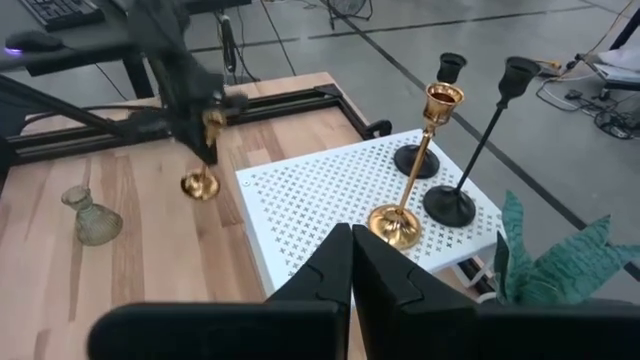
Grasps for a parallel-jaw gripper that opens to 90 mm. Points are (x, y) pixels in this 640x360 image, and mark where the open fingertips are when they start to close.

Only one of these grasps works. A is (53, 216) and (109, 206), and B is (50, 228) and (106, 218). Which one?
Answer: A

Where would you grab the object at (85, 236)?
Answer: [[62, 218], [106, 201]]

